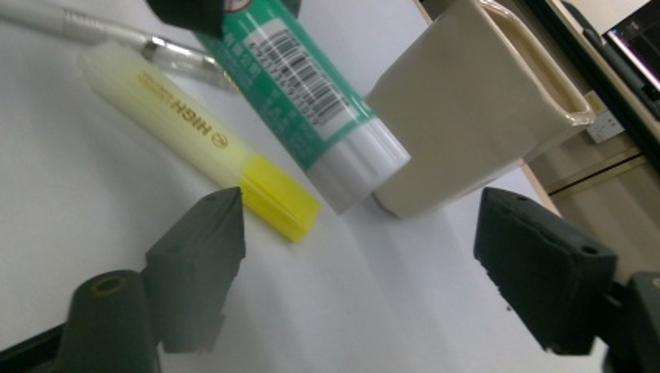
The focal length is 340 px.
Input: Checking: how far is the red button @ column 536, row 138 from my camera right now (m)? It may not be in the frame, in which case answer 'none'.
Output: none
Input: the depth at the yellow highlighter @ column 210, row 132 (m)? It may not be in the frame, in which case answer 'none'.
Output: 0.149 m
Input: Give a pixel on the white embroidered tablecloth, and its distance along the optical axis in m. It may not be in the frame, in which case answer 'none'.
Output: none
